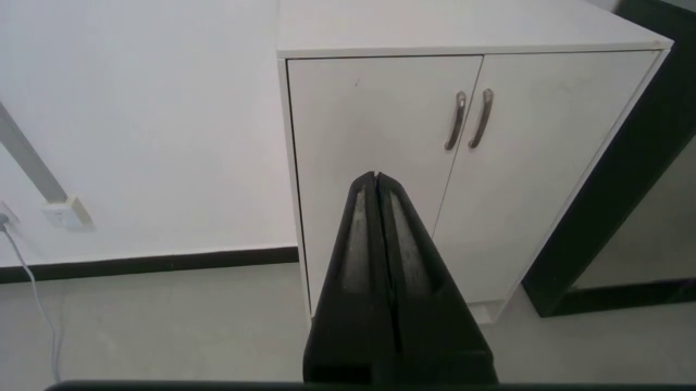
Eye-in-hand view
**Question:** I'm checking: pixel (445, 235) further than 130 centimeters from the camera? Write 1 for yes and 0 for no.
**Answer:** 0

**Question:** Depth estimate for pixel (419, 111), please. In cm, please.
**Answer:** 43.0

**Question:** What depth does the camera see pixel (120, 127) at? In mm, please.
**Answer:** 674

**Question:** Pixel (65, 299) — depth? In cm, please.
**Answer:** 91.6

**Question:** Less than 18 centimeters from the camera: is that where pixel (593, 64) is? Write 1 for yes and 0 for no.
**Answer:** 0

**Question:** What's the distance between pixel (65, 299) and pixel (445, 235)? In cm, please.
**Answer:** 97.3

